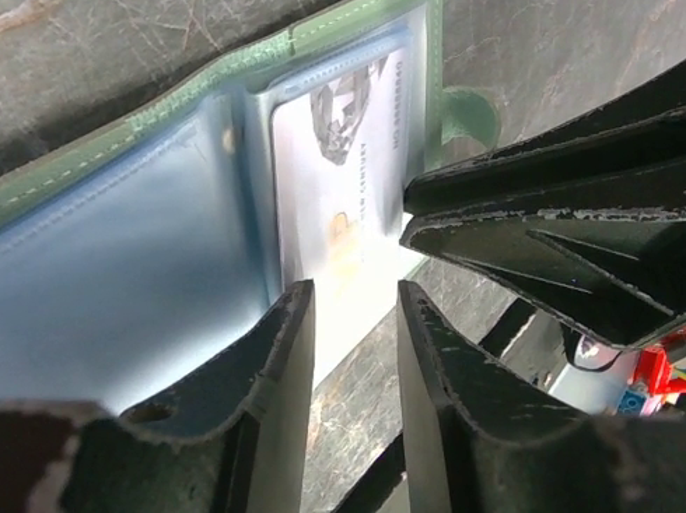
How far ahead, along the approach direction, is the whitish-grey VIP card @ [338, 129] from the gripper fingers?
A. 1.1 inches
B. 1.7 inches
A
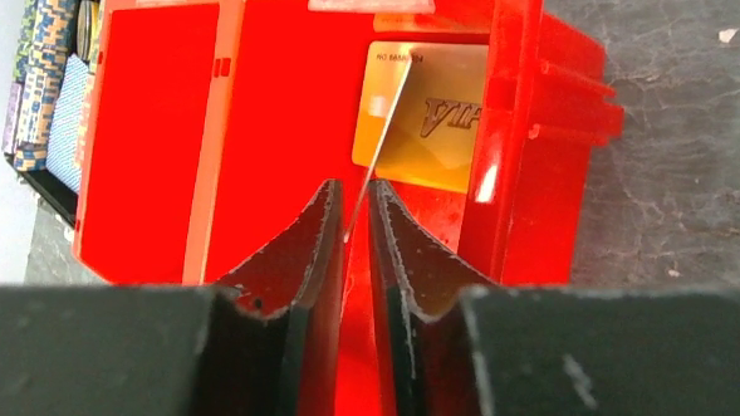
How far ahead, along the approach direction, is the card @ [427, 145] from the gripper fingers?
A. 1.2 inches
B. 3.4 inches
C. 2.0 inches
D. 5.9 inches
C
